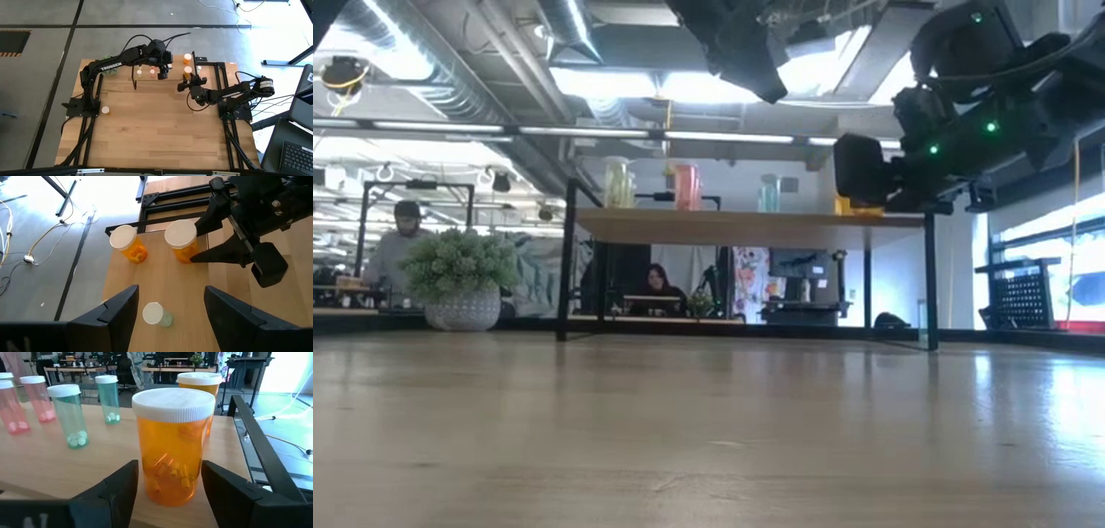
**How far away is the small green bottle at (156, 314) from the hand's fingertips? Round it.**
10 centimeters

